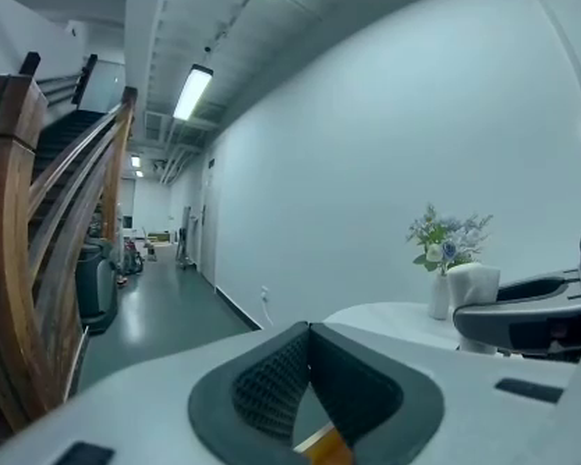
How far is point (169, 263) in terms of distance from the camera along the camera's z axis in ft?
12.01

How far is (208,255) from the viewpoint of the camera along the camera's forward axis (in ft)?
9.54

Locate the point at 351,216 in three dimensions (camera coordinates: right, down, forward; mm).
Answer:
(296, -77, 985)

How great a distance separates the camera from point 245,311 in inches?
74.48

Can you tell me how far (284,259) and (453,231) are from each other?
3.582 ft

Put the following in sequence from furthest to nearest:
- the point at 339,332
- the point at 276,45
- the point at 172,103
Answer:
the point at 172,103 → the point at 276,45 → the point at 339,332

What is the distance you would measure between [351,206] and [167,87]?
9.038ft

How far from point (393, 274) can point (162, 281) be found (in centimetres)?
298.3

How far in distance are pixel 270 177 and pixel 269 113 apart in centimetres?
62.0

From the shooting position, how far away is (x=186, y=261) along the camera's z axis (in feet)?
11.71

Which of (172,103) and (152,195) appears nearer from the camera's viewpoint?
(172,103)

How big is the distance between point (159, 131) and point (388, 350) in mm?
4165

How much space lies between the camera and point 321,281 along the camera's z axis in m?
1.15

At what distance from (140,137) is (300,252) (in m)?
3.87

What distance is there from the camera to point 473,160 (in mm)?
552

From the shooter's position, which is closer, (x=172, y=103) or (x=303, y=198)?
(x=303, y=198)

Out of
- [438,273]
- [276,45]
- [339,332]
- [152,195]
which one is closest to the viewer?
[339,332]

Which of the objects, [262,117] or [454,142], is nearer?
[454,142]

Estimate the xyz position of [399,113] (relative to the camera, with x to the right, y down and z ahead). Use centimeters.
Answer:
(47.2, -52.3, 77.2)

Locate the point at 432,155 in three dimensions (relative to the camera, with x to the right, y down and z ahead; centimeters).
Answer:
(53.8, -29.2, 66.9)

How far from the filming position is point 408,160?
750 mm

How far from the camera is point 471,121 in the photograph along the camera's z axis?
1.769 feet

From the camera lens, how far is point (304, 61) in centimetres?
132.2
